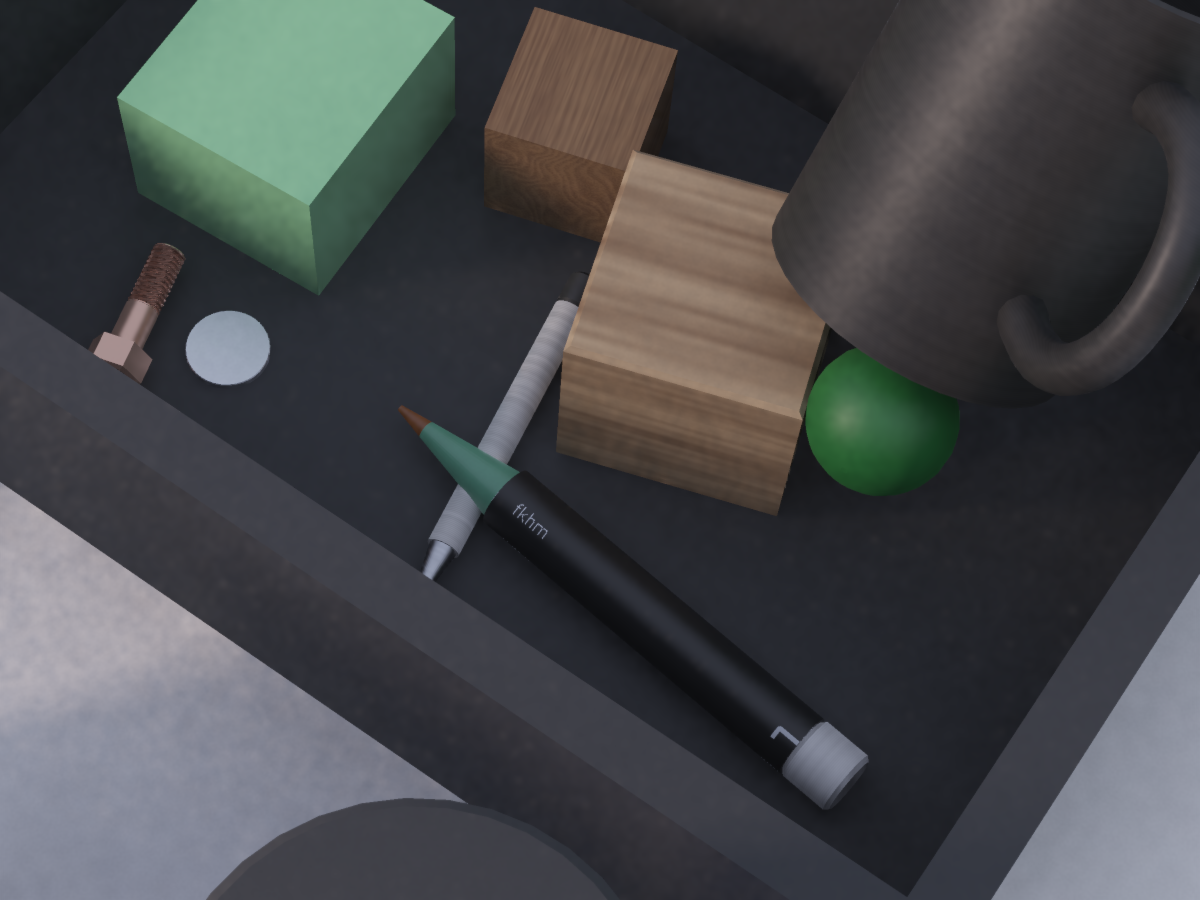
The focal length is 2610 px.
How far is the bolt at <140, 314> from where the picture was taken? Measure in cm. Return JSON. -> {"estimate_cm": 58.7}
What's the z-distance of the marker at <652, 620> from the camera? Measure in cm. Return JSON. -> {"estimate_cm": 55.6}
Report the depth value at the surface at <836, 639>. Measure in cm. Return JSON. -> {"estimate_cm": 57.2}
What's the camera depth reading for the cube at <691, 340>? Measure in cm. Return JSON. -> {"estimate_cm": 54.3}
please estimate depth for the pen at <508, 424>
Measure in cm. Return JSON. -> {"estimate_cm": 58.2}
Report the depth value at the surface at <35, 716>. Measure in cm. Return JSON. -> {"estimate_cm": 55.9}
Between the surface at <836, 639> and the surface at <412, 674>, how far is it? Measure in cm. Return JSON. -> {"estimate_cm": 11.0}
